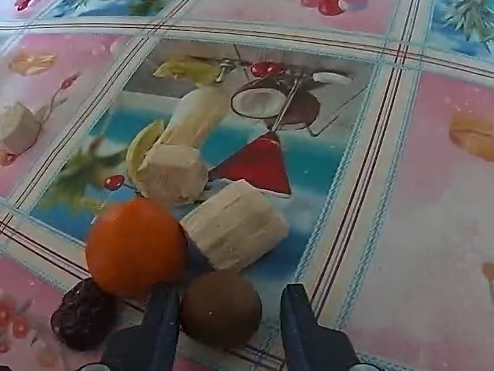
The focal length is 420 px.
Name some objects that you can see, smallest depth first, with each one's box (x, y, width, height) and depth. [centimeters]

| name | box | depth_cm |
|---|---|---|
| brown round ball | [180, 271, 82, 78] | 11.3 |
| orange fruit | [85, 197, 101, 101] | 12.3 |
| beige root chunk | [181, 180, 108, 90] | 12.5 |
| dark red dried date | [50, 278, 67, 73] | 12.9 |
| beige root chunk | [135, 144, 73, 64] | 15.2 |

